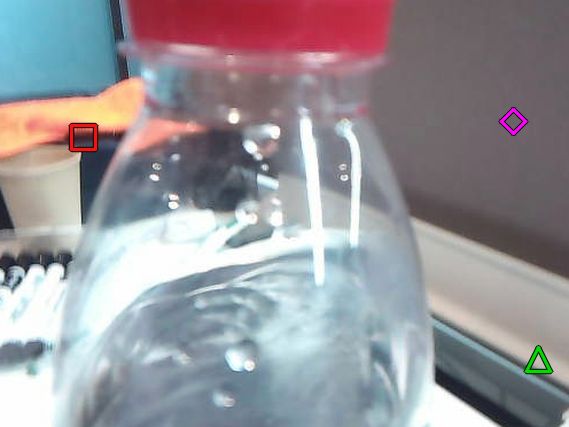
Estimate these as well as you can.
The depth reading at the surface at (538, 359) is 14.2 in.
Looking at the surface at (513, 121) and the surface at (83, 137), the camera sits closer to the surface at (513, 121).
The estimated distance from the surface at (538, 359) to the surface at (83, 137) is 18.8 in.
